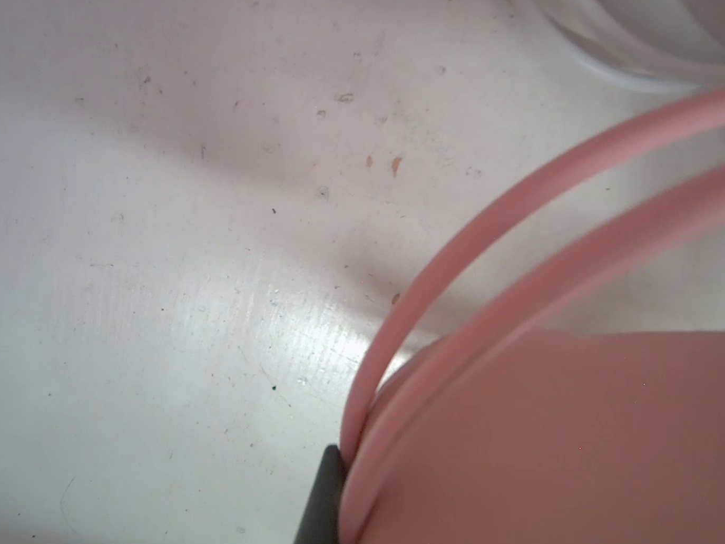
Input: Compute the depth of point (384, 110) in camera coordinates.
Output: The depth is 0.154 meters.
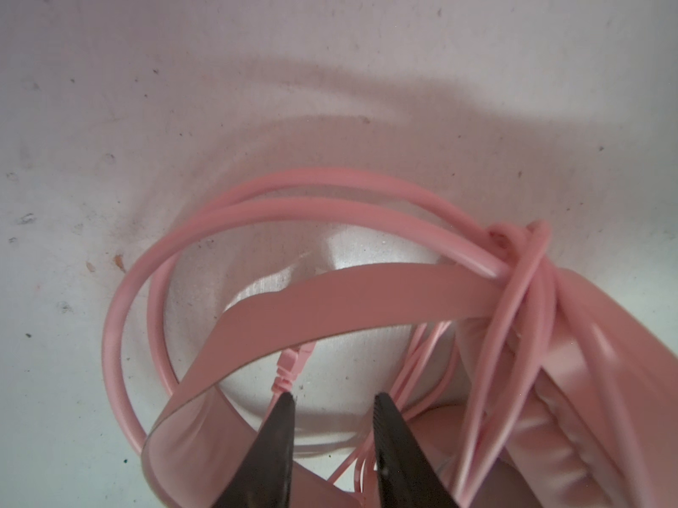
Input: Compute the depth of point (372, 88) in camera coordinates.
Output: The depth is 0.103 meters.
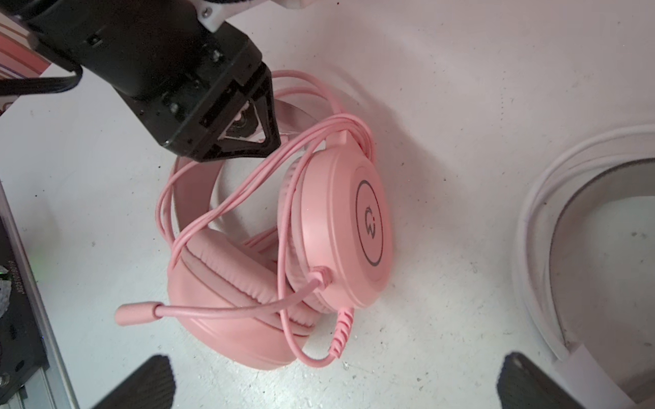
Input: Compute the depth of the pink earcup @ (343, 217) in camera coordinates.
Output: The depth is 0.185 meters.
